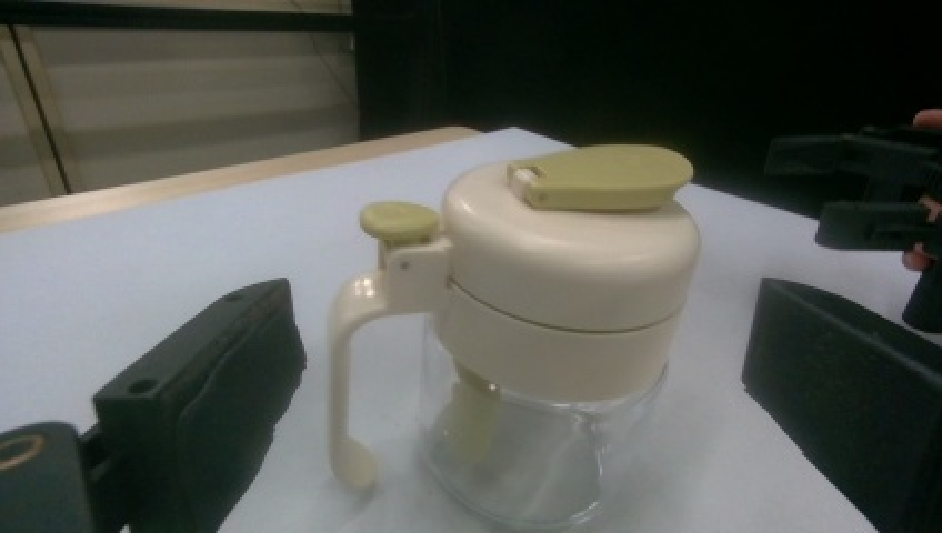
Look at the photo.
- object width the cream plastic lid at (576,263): 6.8 cm
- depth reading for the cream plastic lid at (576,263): 11.7 cm
